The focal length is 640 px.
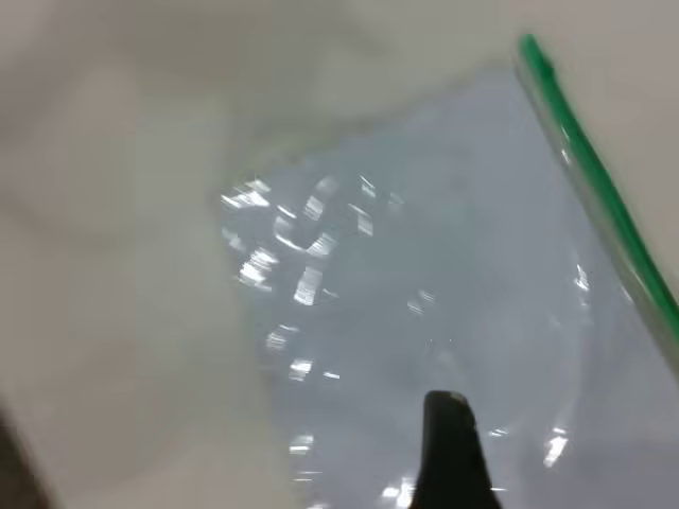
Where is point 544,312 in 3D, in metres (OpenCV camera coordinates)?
(0.115, 0.029, 0.353)

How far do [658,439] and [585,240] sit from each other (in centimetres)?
10.8

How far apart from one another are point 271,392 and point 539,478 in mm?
156

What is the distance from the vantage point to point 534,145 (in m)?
0.377

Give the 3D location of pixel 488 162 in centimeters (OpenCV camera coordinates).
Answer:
(9.1, -5.7, 38.1)

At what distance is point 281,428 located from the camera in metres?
0.380

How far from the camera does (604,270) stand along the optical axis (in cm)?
35.0

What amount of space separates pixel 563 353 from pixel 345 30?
25.0 cm

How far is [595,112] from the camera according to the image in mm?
371

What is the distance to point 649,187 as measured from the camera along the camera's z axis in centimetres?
35.3

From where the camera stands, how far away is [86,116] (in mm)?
486

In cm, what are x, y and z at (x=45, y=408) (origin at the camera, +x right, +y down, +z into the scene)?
(-19.2, 9.9, 43.5)

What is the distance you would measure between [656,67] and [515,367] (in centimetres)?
18.9

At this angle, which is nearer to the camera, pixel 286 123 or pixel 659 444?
pixel 659 444

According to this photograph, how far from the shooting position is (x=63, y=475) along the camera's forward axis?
418mm

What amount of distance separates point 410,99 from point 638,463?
0.242 metres

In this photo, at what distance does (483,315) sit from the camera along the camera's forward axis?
362 mm

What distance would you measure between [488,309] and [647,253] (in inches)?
3.44

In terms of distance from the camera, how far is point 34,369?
1.459 ft

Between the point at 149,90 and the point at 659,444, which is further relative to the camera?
the point at 149,90
